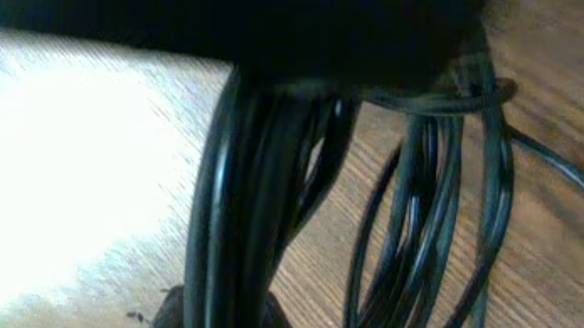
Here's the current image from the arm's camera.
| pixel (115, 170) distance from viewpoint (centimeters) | 24 |
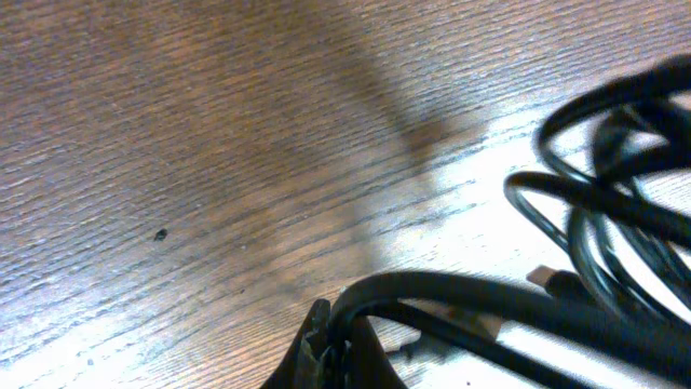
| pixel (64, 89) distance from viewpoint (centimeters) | 8 |
